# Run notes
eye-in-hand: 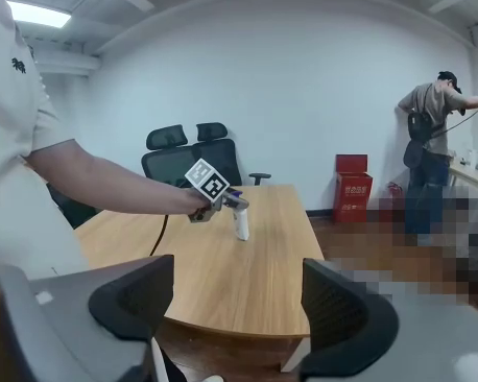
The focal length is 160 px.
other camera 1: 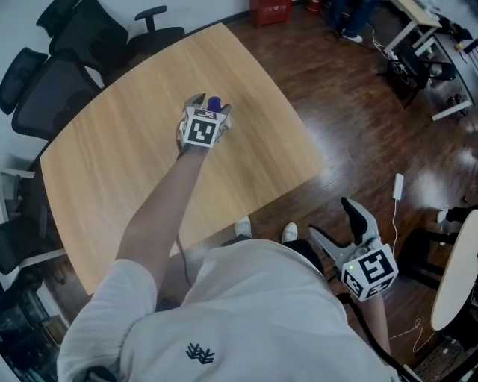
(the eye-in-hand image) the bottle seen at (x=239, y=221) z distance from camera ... 47.7 cm
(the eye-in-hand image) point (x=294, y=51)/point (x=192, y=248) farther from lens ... point (x=294, y=51)
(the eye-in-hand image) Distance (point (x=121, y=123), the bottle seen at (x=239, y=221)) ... 188.4 cm
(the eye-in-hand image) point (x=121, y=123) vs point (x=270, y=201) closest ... point (x=270, y=201)
